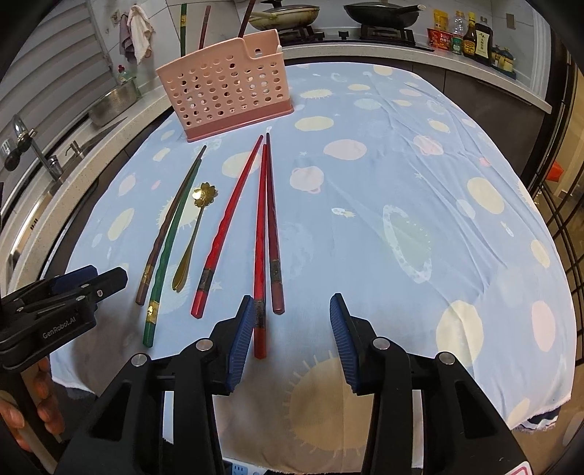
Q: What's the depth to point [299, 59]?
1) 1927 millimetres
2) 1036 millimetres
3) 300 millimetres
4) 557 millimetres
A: 4
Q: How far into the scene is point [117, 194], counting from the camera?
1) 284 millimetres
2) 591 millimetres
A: 1
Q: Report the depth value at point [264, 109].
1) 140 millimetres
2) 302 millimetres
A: 2
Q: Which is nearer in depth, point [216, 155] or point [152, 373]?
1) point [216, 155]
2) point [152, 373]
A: 2
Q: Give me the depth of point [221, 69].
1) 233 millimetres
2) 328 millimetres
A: 1
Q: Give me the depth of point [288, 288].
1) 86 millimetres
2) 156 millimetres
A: 2
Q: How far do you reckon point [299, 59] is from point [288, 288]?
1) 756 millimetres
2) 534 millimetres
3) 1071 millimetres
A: 1
